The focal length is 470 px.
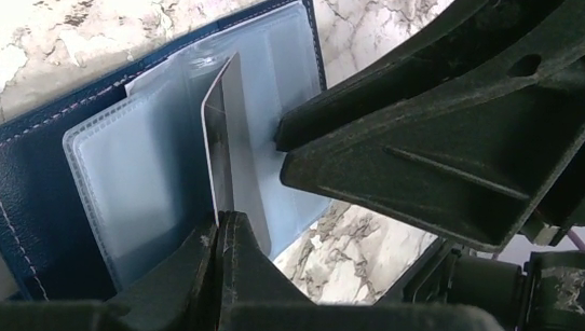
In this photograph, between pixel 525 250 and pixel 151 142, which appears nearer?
pixel 151 142

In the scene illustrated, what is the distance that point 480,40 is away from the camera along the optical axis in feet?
0.590

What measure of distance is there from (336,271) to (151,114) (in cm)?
17.6

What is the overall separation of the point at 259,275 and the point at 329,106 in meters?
0.103

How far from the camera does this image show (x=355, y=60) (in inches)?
10.55

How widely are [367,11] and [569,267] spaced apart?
0.273 meters

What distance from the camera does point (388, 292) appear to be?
14.02 inches

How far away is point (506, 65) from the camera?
0.146 m

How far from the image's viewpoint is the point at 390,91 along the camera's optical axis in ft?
0.596

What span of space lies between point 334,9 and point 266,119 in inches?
3.56

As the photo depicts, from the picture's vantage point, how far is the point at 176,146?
140mm

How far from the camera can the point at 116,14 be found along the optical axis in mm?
131

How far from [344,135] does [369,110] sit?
0.032 metres

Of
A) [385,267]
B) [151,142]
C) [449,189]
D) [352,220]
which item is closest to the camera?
[151,142]

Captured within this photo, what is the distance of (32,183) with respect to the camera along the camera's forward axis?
0.360 ft

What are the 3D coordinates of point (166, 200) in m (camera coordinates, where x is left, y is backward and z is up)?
(0.038, -0.136, -0.010)

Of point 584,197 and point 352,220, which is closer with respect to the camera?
point 584,197

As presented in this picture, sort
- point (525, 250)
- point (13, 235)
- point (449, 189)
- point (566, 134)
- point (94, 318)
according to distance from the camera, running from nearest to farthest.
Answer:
point (94, 318) < point (13, 235) < point (566, 134) < point (449, 189) < point (525, 250)

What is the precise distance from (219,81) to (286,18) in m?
0.052

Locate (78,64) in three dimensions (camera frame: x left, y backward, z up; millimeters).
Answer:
(59, -122, 28)

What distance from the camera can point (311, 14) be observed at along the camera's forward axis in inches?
8.07

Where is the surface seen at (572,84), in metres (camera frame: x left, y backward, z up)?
(-0.081, -0.144, 0.024)

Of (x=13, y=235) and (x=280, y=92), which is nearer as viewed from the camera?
(x=13, y=235)
